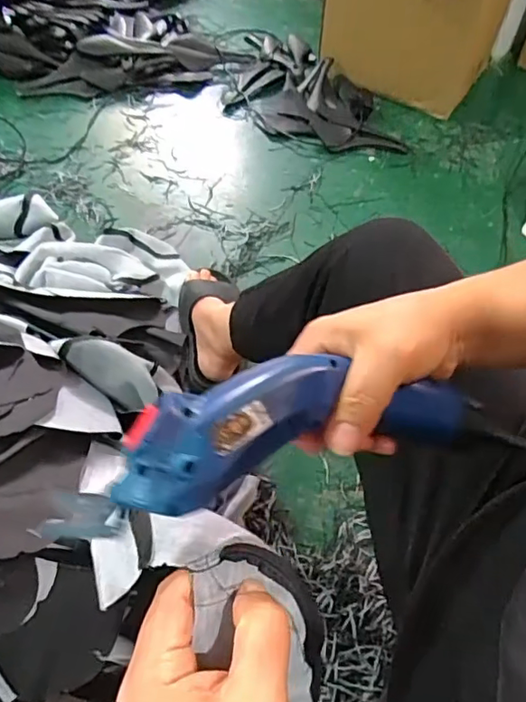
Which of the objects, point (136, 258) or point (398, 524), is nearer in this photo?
point (398, 524)

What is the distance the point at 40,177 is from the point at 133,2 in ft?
2.184

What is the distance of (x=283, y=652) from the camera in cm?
22.8

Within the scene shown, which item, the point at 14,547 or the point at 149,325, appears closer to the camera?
the point at 14,547

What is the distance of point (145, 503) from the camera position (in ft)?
0.767

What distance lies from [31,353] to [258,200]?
602 mm

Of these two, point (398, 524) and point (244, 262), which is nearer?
point (398, 524)

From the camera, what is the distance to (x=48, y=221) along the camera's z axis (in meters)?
1.003

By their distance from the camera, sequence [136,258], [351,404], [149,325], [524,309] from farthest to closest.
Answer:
[136,258], [149,325], [524,309], [351,404]

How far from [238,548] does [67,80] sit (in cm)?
136.4

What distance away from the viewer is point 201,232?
1085 mm

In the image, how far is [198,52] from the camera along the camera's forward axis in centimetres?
136.6

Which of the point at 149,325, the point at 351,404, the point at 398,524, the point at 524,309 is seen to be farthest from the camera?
the point at 149,325

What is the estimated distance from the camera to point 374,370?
0.913 ft

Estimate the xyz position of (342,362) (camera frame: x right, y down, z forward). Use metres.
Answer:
(0.044, 0.006, 0.299)

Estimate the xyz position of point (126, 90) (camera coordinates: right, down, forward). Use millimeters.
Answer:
(-334, -634, 1329)

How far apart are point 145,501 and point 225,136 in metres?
1.170

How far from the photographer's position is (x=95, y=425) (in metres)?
0.638

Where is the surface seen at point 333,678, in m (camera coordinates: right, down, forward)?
(0.082, 0.383, 0.636)

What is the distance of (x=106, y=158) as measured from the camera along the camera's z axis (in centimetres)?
119.0

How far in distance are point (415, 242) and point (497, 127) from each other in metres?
1.016

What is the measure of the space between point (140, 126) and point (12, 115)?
0.966 ft

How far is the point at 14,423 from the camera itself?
582 millimetres
